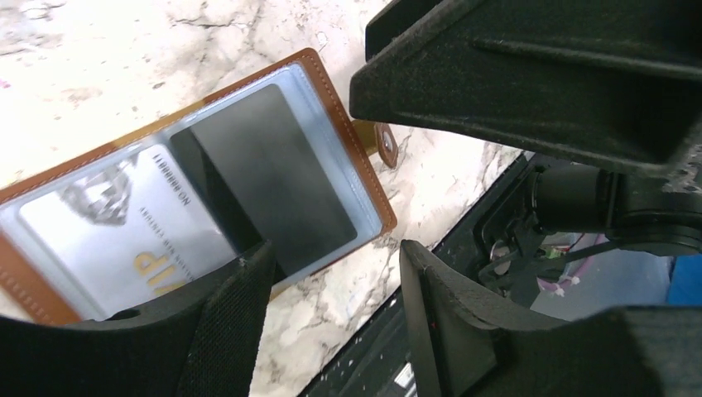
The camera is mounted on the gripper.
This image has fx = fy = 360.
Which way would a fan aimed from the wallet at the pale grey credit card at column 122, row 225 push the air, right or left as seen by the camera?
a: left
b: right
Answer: a
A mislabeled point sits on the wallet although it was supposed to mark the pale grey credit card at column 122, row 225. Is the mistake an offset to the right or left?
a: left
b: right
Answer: b
